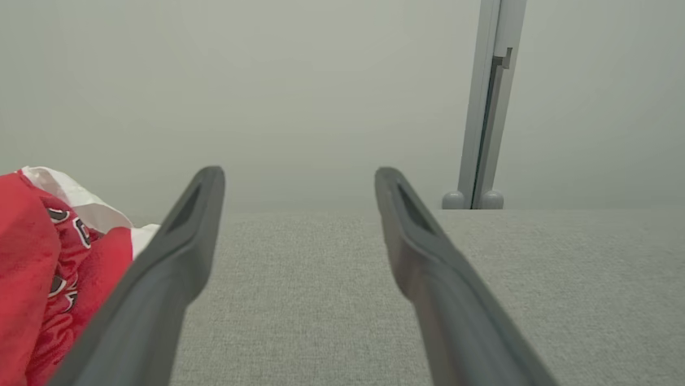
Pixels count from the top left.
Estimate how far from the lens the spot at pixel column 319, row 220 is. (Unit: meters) 0.443 m
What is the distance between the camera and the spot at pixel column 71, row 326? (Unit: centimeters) 27.2 cm
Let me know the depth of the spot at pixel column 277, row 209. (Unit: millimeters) 770 mm
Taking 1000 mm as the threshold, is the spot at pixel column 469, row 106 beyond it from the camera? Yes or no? no
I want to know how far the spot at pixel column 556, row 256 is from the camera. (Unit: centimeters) 37.8 cm
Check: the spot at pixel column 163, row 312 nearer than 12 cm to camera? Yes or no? yes
